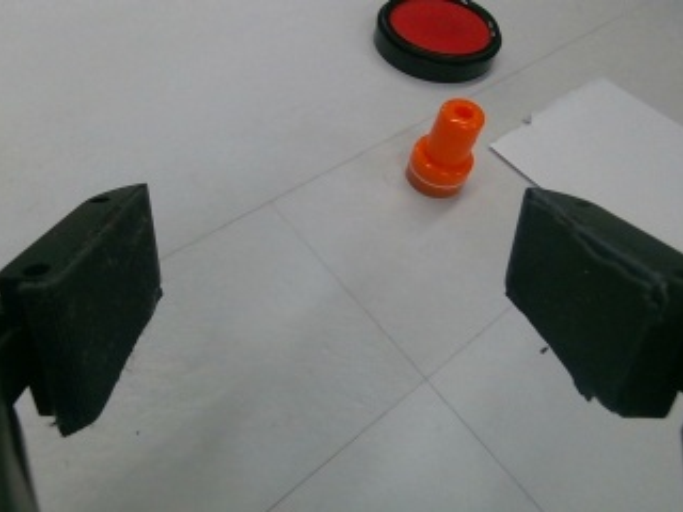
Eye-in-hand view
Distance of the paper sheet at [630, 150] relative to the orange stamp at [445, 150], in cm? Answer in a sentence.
As the crow flies, the orange stamp at [445, 150] to the paper sheet at [630, 150] is 11cm.
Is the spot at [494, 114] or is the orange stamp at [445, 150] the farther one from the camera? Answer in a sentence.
Comparing the orange stamp at [445, 150] and the spot at [494, 114], the more distant object is the spot at [494, 114].
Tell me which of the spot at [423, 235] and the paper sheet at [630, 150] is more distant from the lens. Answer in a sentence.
Depth comparison of the spot at [423, 235] and the paper sheet at [630, 150]: the farther is the paper sheet at [630, 150].
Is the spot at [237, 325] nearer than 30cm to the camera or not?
Yes
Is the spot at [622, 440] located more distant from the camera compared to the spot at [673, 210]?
No
